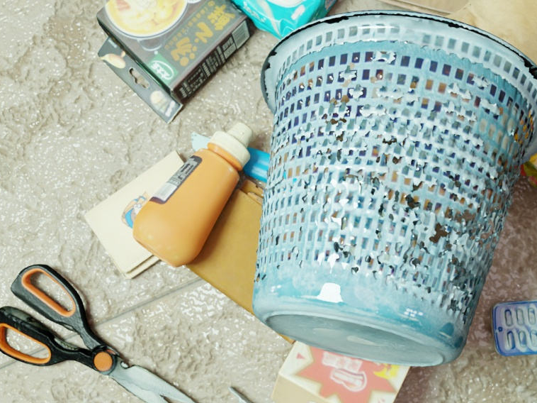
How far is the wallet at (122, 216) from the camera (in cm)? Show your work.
Opposite edges: (90, 228), (184, 161)
Real span ≈ 11.4 cm
Apparent span = √((184 − 90)² + (228 − 161)²) = 115 px
Focal length ≈ 650 px
Distance from the camera = focal length × real span / apparent span = 650 × 11.4 / 115 = 64.4 cm
